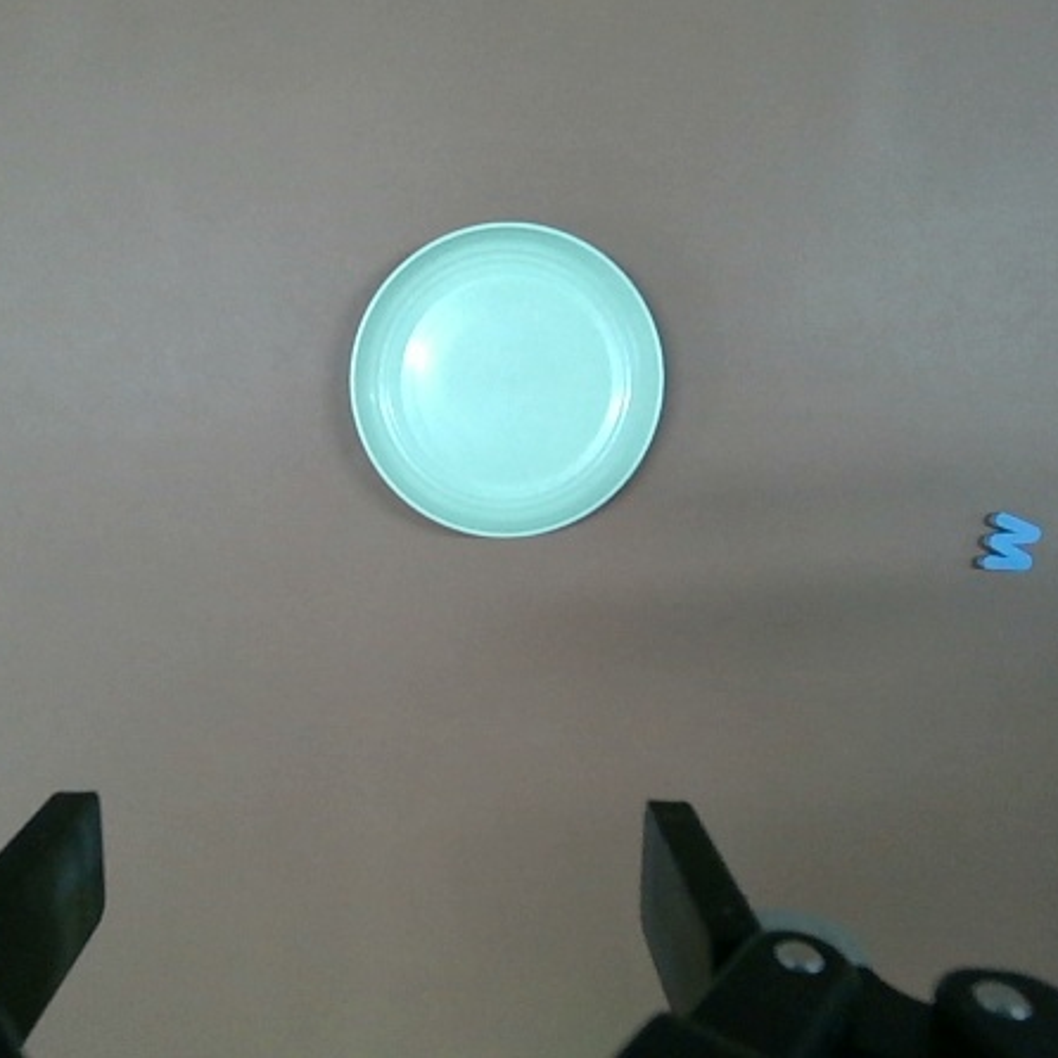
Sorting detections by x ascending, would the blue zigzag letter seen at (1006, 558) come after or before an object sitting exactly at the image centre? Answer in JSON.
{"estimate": "after"}
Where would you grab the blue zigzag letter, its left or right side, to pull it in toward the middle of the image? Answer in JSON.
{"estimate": "left"}
